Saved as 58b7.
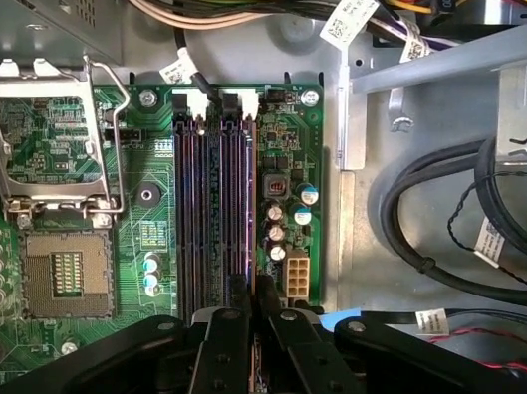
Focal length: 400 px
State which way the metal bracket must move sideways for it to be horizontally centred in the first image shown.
left
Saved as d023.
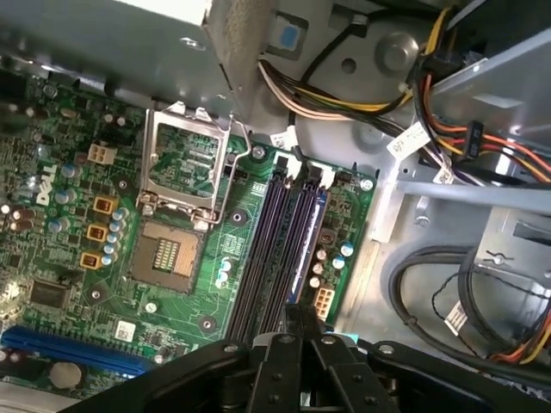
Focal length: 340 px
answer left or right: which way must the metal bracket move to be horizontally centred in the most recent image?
right
